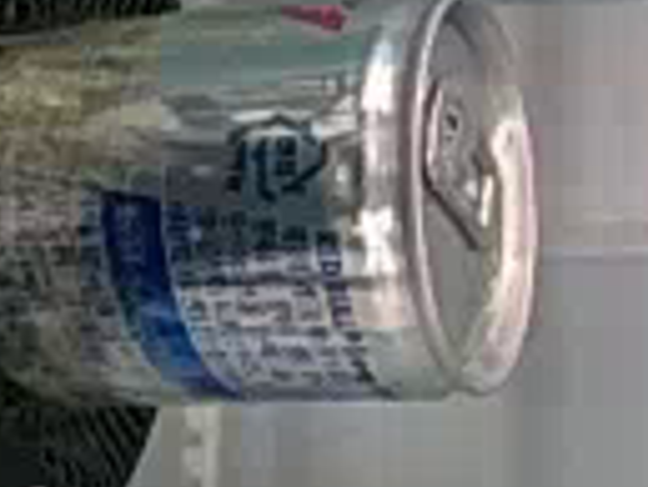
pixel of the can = <268, 208>
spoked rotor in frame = no
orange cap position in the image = not in this picture
